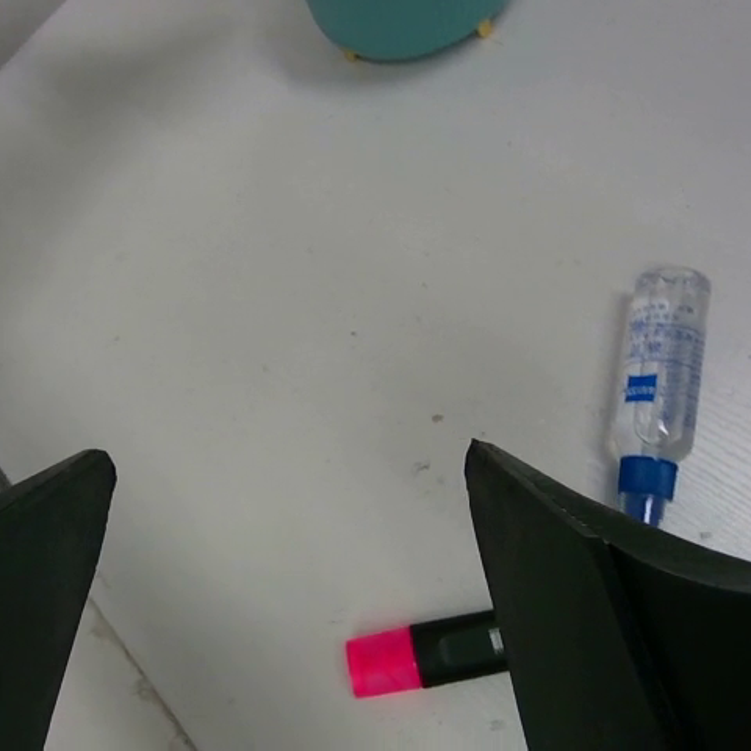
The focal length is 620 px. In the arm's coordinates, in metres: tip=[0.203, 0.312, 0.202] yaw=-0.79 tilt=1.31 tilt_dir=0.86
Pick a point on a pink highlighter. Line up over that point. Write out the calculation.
Pink highlighter: at (434, 653)
Going straight down, the gripper lands at: (418, 561)
Offset right in the picture ≈ 0.006 m
Offset up in the picture ≈ -0.042 m
Picture right, in the arm's axes = (cos(yaw), sin(yaw)) = (cos(-0.79), sin(-0.79)) = (0.704, -0.710)
Picture up, in the arm's axes = (-sin(yaw), cos(yaw)) = (0.710, 0.704)
Move = offset right · picture right + offset up · picture up = 0.006 · (0.704, -0.710) + (-0.042) · (0.710, 0.704) = (-0.026, -0.034) m
New position = tip + move = (0.203, 0.312) + (-0.026, -0.034) = (0.177, 0.278) m
Length of the move = √((-0.026)² + (-0.034)²) = 0.043 m
Lined up before the move (within 0.02 m)? 0.043 ≥ 0.02, so no
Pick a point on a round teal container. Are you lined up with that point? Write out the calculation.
Round teal container: at (374, 30)
Going straight down, the gripper lands at: (418, 561)
Offset right in the picture ≈ 0.010 m (measured parallel to the ground, though from here the point appears left of the landing spot)
Offset up in the picture ≈ 0.306 m
Picture right, in the arm's axes = (cos(yaw), sin(yaw)) = (cos(-0.79), sin(-0.79)) = (0.704, -0.710)
Picture up, in the arm's axes = (-sin(yaw), cos(yaw)) = (0.710, 0.704)
Move = offset right · picture right + offset up · picture up = 0.010 · (0.704, -0.710) + 0.306 · (0.710, 0.704) = (0.224, 0.208) m
New position = tip + move = (0.203, 0.312) + (0.224, 0.208) = (0.427, 0.520) m
Length of the move = √(0.224² + 0.208²) = 0.306 m
Lined up (within 0.02 m)? 0.306 ≥ 0.02, so no
